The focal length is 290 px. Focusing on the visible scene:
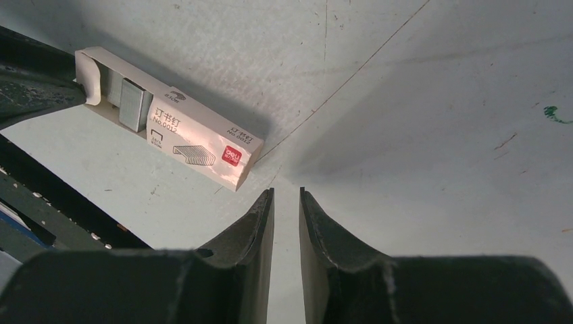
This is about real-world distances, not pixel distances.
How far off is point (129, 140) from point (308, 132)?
0.364 feet

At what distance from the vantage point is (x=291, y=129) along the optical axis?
146 mm

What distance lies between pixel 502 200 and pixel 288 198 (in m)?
0.107

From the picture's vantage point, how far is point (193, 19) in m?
0.129

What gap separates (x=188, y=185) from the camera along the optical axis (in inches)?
7.24

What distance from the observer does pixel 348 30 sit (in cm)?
11.6

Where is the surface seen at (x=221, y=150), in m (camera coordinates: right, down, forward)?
(-0.032, -0.006, 0.138)

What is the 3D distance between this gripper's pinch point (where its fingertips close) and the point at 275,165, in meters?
0.019

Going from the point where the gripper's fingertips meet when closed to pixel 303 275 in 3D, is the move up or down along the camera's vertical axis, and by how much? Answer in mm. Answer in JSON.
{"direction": "down", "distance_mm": 30}

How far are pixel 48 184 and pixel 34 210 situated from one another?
35 millimetres

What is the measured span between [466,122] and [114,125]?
0.187 metres

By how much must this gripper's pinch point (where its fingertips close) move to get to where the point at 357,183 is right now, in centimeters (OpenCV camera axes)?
(3.8, -0.5, 0.3)

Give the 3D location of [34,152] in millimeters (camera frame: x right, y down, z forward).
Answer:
(-180, -7, 204)

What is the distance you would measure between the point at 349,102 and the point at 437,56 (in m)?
0.039

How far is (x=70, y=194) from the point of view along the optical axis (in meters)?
0.228

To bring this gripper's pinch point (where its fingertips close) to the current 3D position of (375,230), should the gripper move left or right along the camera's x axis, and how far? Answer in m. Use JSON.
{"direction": "right", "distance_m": 0.051}

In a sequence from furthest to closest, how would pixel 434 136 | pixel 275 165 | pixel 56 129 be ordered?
pixel 56 129 > pixel 275 165 > pixel 434 136

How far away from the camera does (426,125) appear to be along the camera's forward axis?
12.9 cm

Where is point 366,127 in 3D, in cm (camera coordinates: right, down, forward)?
(3.6, -1.6, 13.6)

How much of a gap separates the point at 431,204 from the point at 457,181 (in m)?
0.018

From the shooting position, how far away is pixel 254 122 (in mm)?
149

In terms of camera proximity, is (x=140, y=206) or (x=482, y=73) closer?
(x=482, y=73)

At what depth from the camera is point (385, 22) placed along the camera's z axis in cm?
11.2

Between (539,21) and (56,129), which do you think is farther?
(56,129)

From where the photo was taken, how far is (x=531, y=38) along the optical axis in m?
0.104

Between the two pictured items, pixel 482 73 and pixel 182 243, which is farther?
pixel 182 243

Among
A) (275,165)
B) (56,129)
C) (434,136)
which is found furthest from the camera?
(56,129)
